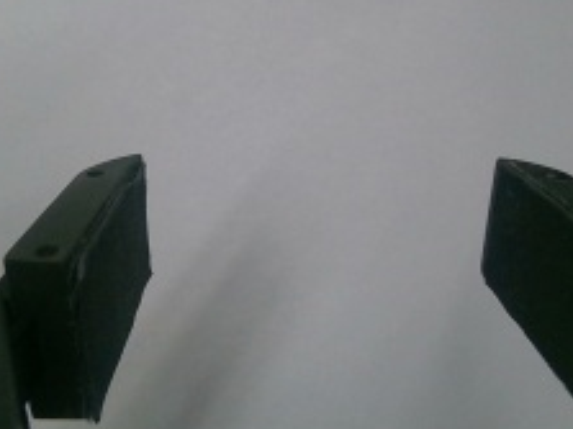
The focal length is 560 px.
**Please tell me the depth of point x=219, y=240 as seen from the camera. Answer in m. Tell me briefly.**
Close to 0.165 m.

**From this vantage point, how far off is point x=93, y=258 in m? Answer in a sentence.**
It's about 0.077 m away.

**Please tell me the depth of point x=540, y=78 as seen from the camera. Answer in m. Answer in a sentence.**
It's roughly 0.226 m from the lens.

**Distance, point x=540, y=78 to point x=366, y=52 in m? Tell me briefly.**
Somewhere around 0.074 m.

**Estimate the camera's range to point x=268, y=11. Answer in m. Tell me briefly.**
0.210 m.

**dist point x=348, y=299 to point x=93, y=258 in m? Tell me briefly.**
Approximately 0.101 m.

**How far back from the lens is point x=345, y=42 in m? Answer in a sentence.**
I'd say 0.212 m.

